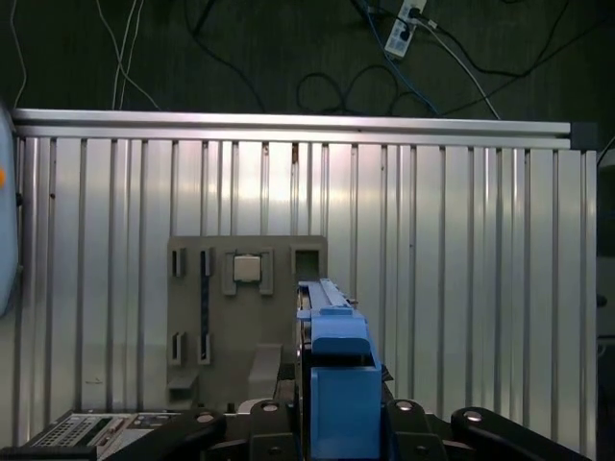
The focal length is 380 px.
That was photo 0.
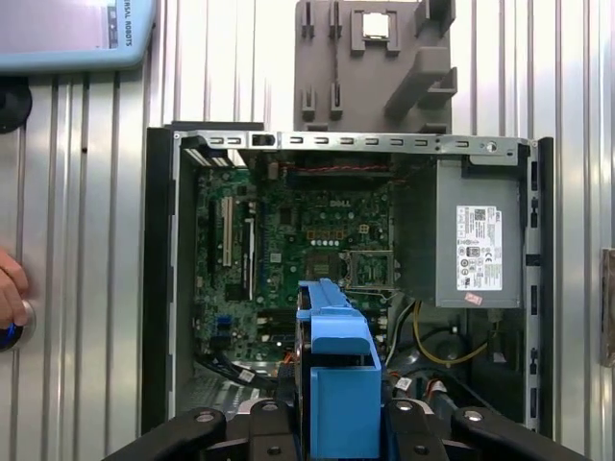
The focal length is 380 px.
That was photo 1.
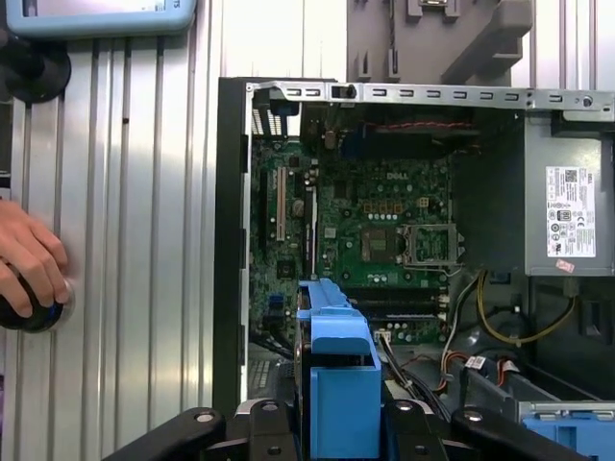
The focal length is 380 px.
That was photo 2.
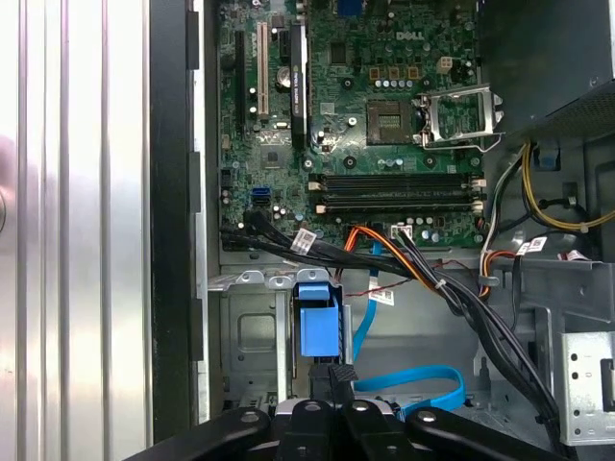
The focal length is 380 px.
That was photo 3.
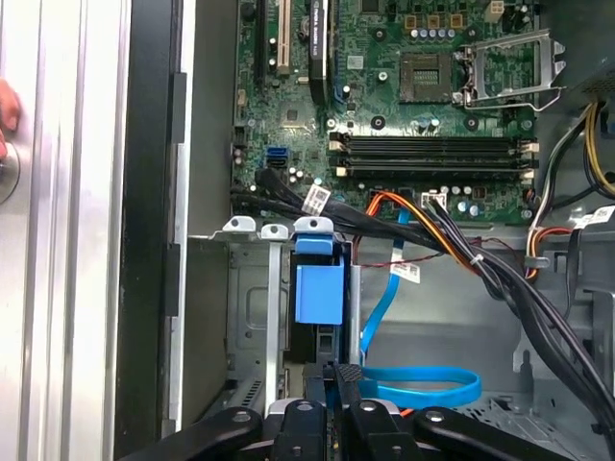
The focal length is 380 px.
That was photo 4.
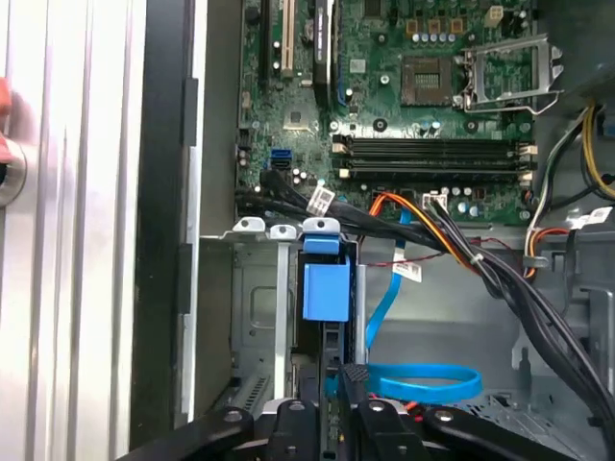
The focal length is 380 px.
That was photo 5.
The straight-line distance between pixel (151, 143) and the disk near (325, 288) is 102 millimetres.
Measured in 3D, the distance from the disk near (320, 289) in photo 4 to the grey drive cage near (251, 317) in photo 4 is 175 millimetres.
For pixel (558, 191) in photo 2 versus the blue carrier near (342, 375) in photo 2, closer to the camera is the blue carrier near (342, 375) in photo 2.
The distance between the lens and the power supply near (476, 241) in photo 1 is 349 millimetres.
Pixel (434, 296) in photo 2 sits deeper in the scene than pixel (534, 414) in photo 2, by 139 millimetres.
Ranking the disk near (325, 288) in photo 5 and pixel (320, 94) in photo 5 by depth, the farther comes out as pixel (320, 94) in photo 5.
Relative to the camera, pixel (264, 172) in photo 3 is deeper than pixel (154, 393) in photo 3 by 163 millimetres.
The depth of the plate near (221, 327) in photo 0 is 495 millimetres.
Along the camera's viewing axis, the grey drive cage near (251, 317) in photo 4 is 330 millimetres out.
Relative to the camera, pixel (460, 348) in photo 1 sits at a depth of 495 millimetres.
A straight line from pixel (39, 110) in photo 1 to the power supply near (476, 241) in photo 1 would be 556 millimetres long.
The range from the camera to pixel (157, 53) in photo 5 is 170 millimetres.
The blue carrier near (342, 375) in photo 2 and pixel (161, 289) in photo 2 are 401 millimetres apart.
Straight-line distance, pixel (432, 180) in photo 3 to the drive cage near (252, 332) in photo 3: 220 millimetres.
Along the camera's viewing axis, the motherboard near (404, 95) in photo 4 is 311 millimetres out.
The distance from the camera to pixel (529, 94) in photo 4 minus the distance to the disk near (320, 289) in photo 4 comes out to 122 millimetres.
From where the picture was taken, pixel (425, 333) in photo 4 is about 322 millimetres away.
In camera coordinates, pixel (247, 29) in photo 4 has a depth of 323 millimetres.
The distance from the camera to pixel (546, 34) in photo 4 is 283 millimetres.
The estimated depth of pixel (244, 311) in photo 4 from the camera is 331 millimetres.
